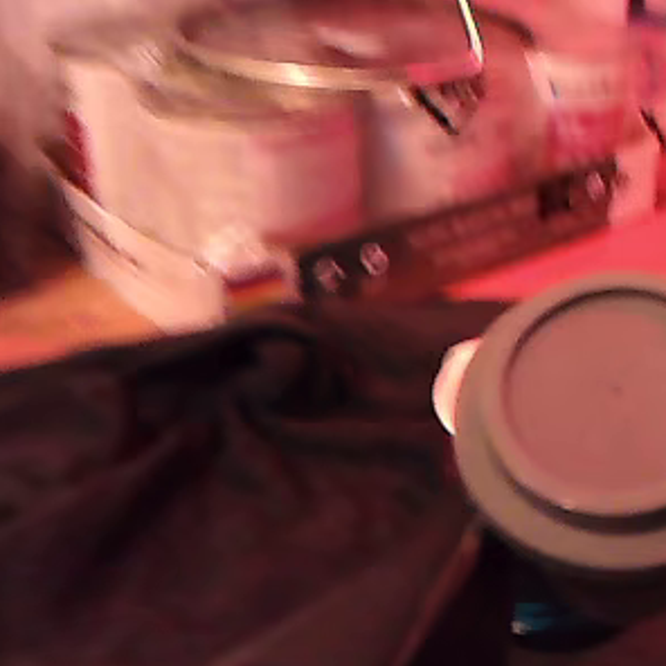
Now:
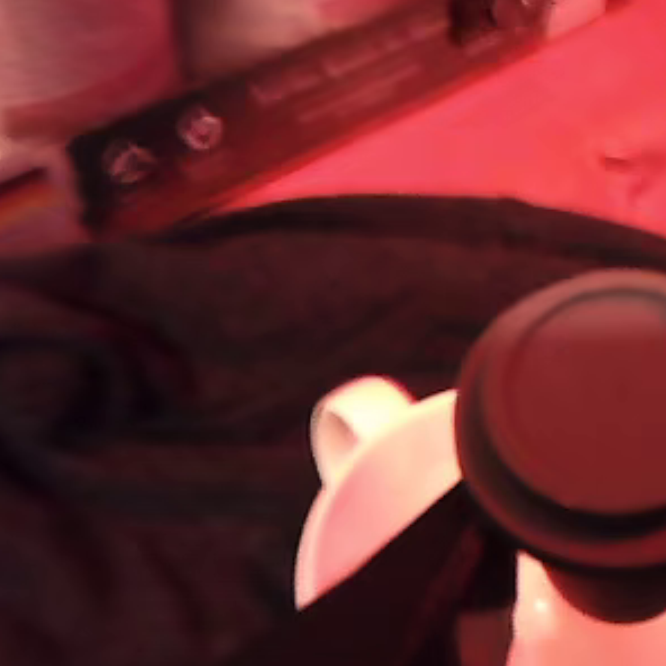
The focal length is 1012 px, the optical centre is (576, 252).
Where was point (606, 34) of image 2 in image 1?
[656, 226]
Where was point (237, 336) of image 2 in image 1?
[394, 360]
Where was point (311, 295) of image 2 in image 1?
[441, 338]
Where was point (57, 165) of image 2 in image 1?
[289, 269]
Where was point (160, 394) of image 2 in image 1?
[347, 389]
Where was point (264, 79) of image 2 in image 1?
[415, 230]
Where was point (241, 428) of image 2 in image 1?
[395, 413]
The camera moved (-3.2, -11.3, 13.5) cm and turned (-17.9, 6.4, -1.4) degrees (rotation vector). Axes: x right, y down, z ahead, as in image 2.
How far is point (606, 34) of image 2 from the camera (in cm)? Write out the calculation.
Match in image 1: (656, 226)
Lens distortion: small
Corrected for the turn = (656, 226) rotated by (17.9, -6.4, 1.4) degrees = (548, -103)
Shift in y = -103 − 34 = -137 px
Pixels from centre = -103 − 252 = -355 px
Depth = (focal length × move down − pixels from centre × move ahead) / shift = (1012 × (-11.3) − (-355) × 13.5) / (-137) = (-11435.6 − (-4792.5)) / (-137) = -6643.1 / (-137) = 48.5 cm
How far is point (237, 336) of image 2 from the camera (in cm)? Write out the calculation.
Match in image 1: (394, 360)
Lens distortion: small
Corrected for the turn = (394, 360) rotated by (17.9, -6.4, 1.4) degrees = (271, 32)
Shift in y = 32 − 336 = -304 px
Pixels from centre = 32 − 252 = -220 px
Depth = (focal length × move down − pixels from centre × move ahead) / shift = (1012 × (-11.3) − (-220) × 13.5) / (-304) = (-11435.6 − (-2970)) / (-304) = -8465.6 / (-304) = 27.8 cm
